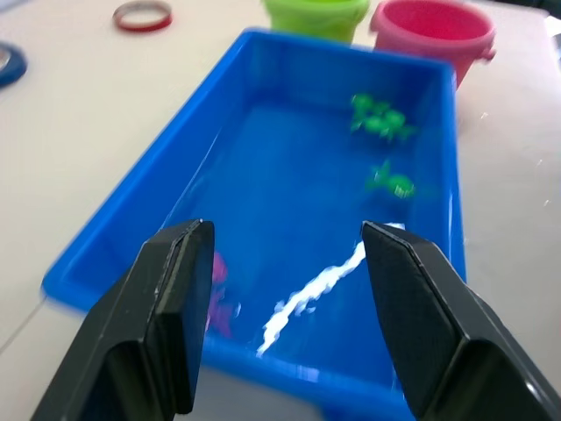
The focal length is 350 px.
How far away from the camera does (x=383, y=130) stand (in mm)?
286

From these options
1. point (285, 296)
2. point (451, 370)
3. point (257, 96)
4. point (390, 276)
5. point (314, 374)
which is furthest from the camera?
point (257, 96)

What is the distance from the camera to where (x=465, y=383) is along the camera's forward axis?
58 millimetres

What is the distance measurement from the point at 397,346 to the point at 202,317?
43mm

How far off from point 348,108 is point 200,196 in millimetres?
160

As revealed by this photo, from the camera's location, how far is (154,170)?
0.19 meters

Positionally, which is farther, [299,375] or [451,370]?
[299,375]

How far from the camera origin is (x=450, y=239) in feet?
0.50

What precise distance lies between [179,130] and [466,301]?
0.19 m

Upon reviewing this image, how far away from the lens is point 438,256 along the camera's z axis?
2.72 inches

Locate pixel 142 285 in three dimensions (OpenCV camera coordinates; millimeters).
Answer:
(-24, 13, 61)

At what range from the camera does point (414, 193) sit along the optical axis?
0.24 meters

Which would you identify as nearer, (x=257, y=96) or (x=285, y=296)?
(x=285, y=296)

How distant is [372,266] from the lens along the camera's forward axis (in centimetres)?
9.1

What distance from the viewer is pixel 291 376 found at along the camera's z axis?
115mm

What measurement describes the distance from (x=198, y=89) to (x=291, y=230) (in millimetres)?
117

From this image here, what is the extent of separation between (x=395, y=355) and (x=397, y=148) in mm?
236

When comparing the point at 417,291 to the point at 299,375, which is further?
the point at 299,375

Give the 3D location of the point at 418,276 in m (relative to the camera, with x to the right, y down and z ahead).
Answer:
(0.027, 0.012, 0.066)

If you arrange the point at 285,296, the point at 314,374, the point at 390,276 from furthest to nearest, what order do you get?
the point at 285,296 → the point at 314,374 → the point at 390,276

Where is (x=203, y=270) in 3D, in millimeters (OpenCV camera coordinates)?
(-17, 13, 80)

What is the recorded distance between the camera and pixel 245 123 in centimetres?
30.8
